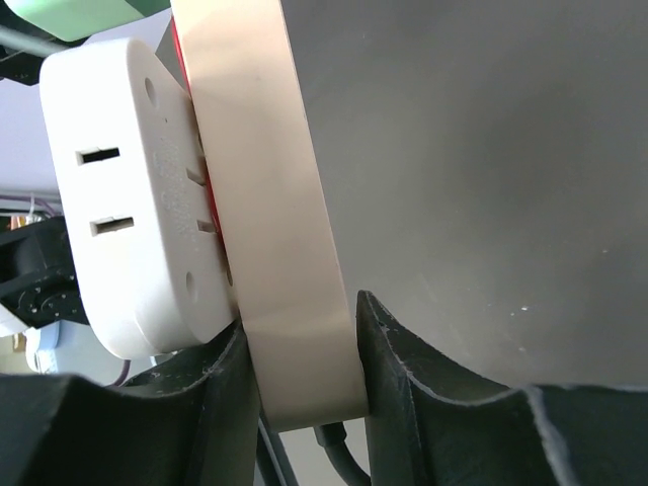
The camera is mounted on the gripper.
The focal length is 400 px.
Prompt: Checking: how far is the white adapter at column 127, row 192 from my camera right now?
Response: 0.082 m

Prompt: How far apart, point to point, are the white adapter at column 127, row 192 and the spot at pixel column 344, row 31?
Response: 0.251 m

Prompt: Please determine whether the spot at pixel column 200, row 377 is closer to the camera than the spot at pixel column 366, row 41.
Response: yes

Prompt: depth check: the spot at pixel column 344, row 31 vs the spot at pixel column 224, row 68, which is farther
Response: the spot at pixel column 344, row 31

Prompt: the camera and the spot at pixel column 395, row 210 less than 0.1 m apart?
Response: no

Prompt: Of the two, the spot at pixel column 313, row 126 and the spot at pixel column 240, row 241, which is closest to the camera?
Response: the spot at pixel column 240, row 241

